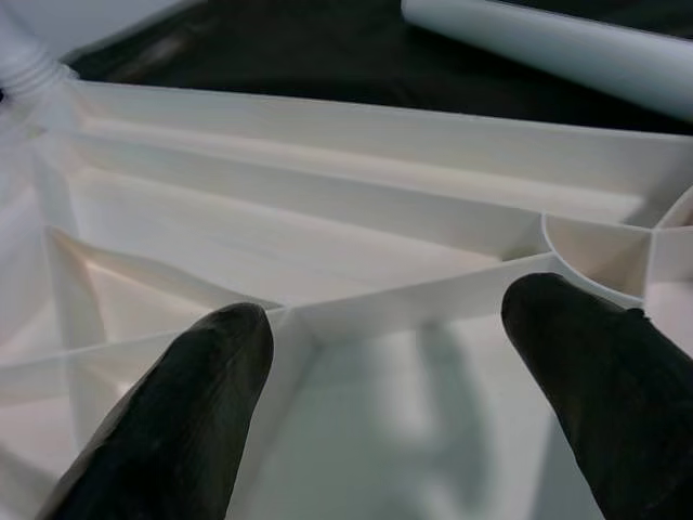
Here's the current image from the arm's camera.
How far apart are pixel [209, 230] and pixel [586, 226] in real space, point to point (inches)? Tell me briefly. Measured point to point, pixel [209, 230] and pixel [586, 226] are 6.5 in apart.
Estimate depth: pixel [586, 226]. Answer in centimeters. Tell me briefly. The camera is separated from pixel [586, 226] by 13.4 cm.
